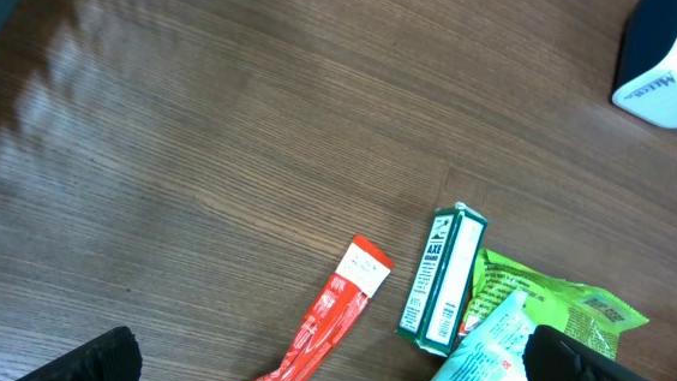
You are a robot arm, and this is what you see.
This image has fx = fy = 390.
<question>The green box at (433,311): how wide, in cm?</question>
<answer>4</answer>
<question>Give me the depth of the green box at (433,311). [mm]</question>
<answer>249</answer>
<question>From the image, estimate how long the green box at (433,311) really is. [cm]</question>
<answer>10</answer>
